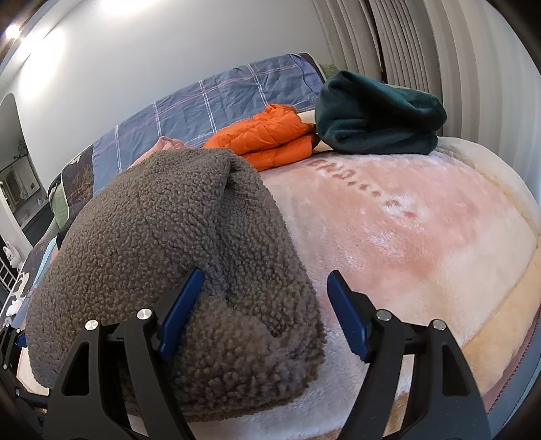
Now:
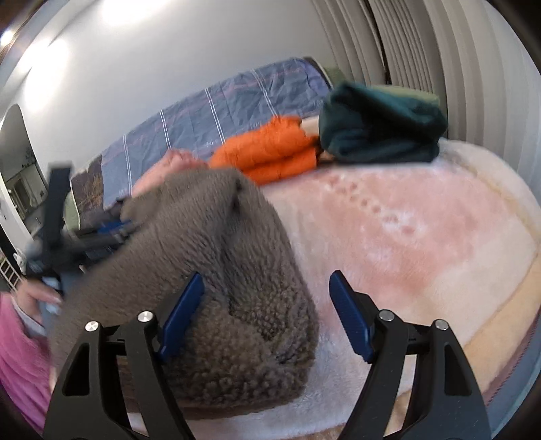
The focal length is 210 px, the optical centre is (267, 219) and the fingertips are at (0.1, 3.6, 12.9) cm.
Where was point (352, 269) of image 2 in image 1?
[353, 253]
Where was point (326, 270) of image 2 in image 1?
[325, 254]
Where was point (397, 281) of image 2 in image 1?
[402, 264]
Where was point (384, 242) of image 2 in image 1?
[386, 226]
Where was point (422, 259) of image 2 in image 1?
[426, 242]
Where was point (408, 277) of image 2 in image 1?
[414, 260]
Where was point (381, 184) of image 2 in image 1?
[379, 171]
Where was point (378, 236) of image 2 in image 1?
[379, 219]
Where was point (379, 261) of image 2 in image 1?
[382, 245]
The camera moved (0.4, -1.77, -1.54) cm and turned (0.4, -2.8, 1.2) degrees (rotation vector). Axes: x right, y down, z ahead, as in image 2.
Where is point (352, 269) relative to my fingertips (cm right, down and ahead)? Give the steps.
Same point in image 1: (353, 253)
Lens distortion: too large to triangulate
Estimated depth: about 18.0 cm
Right of the camera: about 7.9 cm
Down from the camera: about 4.6 cm
From the fingertips = (right, down, depth) - fingertips = (7.9, 4.6, 18.0) - (0.1, 3.6, 12.9) = (7.8, 1.0, 5.1) cm
If I closed now, would that point be between the fingertips? no
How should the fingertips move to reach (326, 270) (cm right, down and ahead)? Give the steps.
Same point in image 1: (325, 254)
Lens distortion: too large to triangulate
Estimated depth: about 19.2 cm
Right of the camera: about 5.7 cm
Down from the camera: about 4.9 cm
From the fingertips = (right, down, depth) - fingertips = (5.7, 4.9, 19.2) - (0.1, 3.6, 12.9) = (5.6, 1.3, 6.3) cm
If I closed now, would that point be between the fingertips? no
